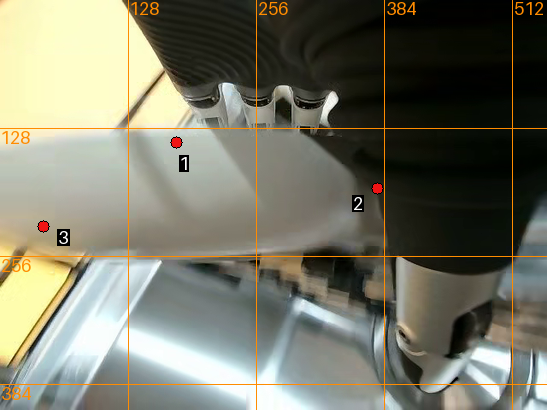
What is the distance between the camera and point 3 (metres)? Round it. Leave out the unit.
0.09
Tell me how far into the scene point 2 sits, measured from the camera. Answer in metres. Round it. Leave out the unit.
0.06
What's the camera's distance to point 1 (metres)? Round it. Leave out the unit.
0.08
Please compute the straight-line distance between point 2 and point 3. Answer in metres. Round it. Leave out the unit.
0.11
